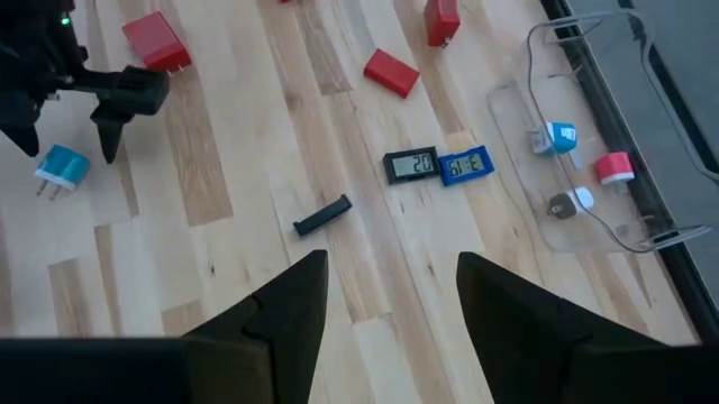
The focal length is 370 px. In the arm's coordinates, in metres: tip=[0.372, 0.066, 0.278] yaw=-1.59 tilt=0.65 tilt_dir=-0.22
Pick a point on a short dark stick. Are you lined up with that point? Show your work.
Short dark stick: pixel (322, 216)
Where the gripper would land, going straight down: (328, 296)
Offset right in the image ≈ -0.011 m
Offset up in the image ≈ 0.078 m
Image right, in the arm's axes = (cos(yaw), sin(yaw)) = (cos(-1.59), sin(-1.59)) = (-0.019, -1.000)
Image up, in the arm's axes = (-sin(yaw), cos(yaw)) = (1.000, -0.019)
Move = offset right × image right + offset up × image up = -0.011 × (-0.019, -1.000) + 0.078 × (1.000, -0.019) = (0.078, 0.010) m
Target = tip + move = (0.372, 0.066) + (0.078, 0.010) = (0.450, 0.076) m
Distance to move = √(0.078² + 0.010²) = 0.079 m
Lined up (within 0.02 m)? 0.079 ≥ 0.02, so no
